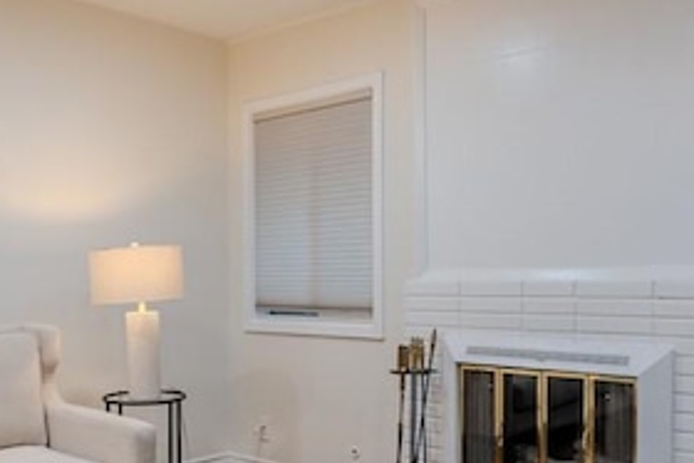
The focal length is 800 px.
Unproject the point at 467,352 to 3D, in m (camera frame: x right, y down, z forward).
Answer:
(0.51, 0.53, 3.42)

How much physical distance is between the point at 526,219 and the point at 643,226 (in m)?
0.47

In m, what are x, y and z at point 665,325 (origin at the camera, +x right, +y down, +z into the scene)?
(1.16, 0.35, 2.98)

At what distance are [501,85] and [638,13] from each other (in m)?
0.60

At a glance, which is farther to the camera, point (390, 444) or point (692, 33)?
point (390, 444)

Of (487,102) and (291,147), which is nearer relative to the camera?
(487,102)

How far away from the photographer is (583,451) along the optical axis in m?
3.07

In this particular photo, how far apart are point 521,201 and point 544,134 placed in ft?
0.94

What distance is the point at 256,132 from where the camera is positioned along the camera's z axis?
14.6ft

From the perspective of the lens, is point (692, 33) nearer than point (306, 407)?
Yes

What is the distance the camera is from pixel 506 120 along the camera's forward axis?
11.4 ft

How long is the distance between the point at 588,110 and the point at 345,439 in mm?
1901

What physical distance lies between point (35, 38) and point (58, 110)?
1.10 ft

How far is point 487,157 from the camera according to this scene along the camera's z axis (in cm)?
351

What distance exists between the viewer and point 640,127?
3111 mm

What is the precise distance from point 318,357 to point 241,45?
1803 mm

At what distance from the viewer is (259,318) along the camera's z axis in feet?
14.2

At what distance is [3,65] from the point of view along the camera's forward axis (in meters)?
3.54

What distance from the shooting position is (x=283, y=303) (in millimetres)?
4291

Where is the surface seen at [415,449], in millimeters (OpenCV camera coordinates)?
(302, 982, 3541)

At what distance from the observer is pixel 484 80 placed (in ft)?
11.6
